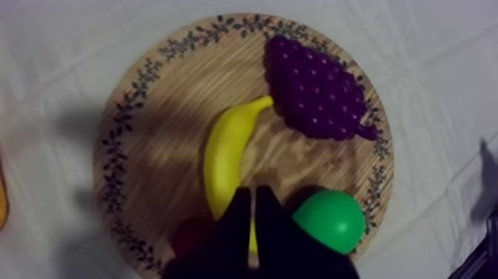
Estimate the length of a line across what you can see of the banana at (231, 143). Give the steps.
Actual size ≈ 10.3 cm
Edges: (208, 202), (247, 103)
Size in the image = sqrt((247 - 208)^2 + (202 - 103)^2) = 106 px
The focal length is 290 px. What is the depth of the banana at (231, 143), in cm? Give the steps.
Distance from the camera = focal length * actual size / size in the image = 290 * 10.3 / 106 = 28.2 cm
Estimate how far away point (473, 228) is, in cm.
35.2
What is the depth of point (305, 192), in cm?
30.3
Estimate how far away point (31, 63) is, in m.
0.26
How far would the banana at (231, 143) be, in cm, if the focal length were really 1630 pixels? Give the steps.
Distance from the camera = focal length * actual size / size in the image = 1630 * 10.3 / 106 = 158.4 cm
